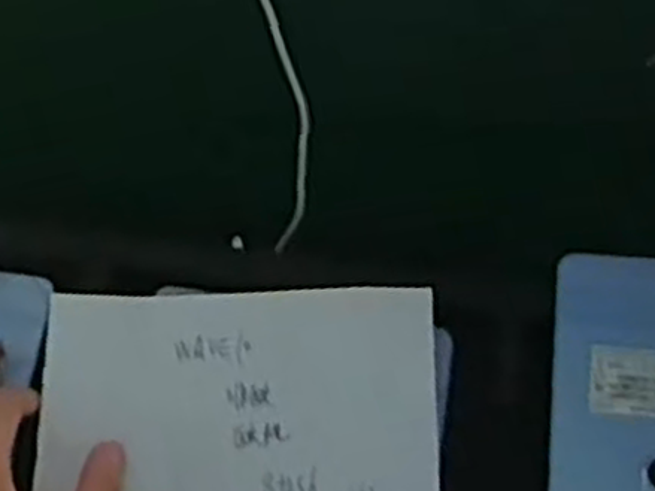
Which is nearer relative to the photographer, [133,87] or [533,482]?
[533,482]

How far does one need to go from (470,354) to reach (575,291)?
2.56 inches

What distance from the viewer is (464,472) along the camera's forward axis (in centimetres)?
53.8

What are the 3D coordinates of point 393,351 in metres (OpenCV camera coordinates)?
(0.035, 0.056, 0.557)

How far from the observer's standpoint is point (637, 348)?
0.546 m

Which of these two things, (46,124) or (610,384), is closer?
(610,384)

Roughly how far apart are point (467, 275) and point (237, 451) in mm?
155

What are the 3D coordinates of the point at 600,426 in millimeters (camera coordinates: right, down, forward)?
(141, 93, 542)

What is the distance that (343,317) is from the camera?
0.571 m

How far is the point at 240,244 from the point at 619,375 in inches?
8.66

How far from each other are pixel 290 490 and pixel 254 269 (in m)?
0.125

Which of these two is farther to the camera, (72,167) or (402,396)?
(72,167)

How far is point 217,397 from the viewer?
0.566 m

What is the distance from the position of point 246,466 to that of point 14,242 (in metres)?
0.188

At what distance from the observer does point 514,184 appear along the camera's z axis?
1.900 ft

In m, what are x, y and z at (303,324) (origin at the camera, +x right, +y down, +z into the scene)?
(-0.013, 0.043, 0.573)

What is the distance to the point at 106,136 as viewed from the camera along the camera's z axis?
0.606 m

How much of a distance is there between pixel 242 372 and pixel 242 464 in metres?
0.049

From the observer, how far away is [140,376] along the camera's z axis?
575 millimetres

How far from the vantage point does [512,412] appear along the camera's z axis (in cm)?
55.4

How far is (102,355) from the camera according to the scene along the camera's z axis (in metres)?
0.580
